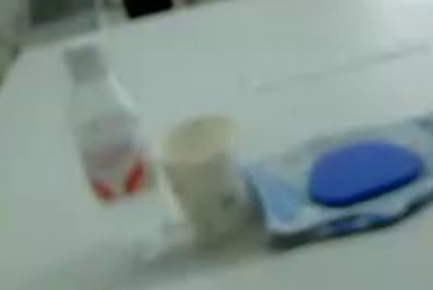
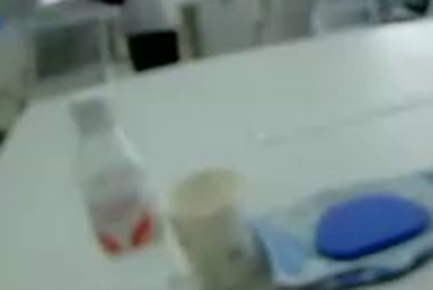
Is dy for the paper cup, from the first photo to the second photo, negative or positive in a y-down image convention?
positive
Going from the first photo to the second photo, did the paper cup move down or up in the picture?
down
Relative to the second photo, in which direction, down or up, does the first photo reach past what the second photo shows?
down
